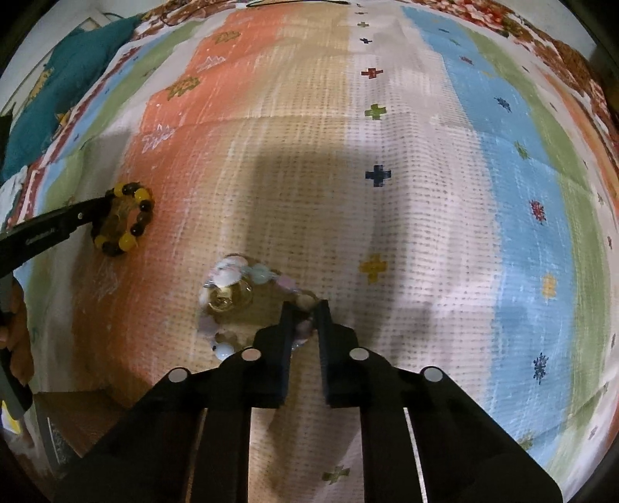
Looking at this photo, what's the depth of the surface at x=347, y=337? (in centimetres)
9.0 centimetres.
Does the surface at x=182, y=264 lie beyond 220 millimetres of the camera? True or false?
False.
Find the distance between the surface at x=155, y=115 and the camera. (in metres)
0.176 metres.
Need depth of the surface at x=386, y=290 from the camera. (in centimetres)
11.6 centimetres.
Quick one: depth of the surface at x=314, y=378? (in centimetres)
10.6 centimetres.
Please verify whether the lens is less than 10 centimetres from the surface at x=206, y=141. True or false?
False.
